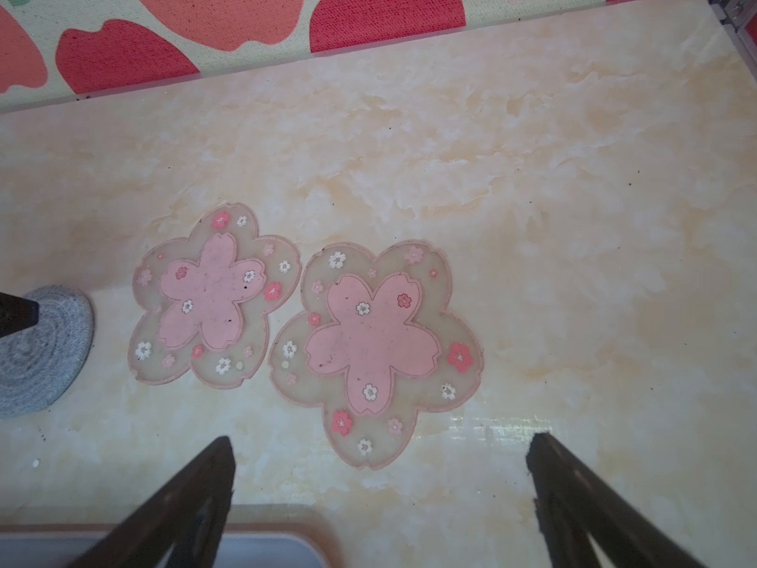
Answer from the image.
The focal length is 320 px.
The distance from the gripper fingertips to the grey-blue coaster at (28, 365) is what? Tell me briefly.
34.4 centimetres away.

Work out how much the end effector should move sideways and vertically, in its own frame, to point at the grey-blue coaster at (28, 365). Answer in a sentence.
Move the gripper 29.5 centimetres to the left and 9.9 centimetres down.

